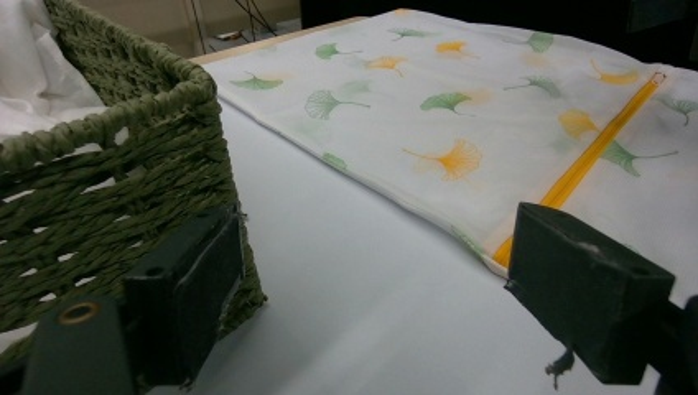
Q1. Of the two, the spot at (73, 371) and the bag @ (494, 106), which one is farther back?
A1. The bag @ (494, 106).

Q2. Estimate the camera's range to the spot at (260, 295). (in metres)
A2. About 0.177 metres.

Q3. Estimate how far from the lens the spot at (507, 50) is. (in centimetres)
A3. About 50.3 centimetres.

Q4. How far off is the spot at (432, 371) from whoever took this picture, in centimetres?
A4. About 16.3 centimetres.

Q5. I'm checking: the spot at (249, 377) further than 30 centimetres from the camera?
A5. No.

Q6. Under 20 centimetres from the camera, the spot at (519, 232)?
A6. Yes.

